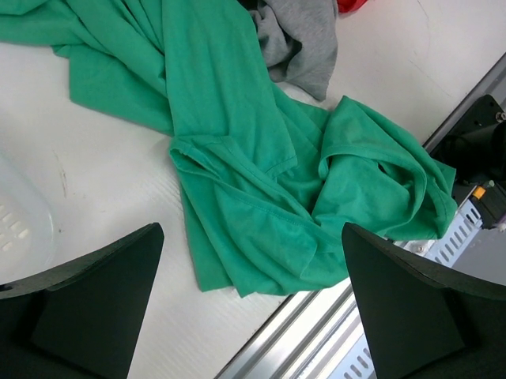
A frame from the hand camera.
Moving straight along its axis, the tool tip reaches the level of the white basket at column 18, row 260 after 4.0 cm.
With respect to the gripper tips, the lateral displacement of the green cloth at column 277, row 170 is 2.3 cm right.
In the pointing direction, the distance still to close between the jaws and the green cloth is 12.4 cm.
Aligning the TCP with the white basket requires a shift to the left.
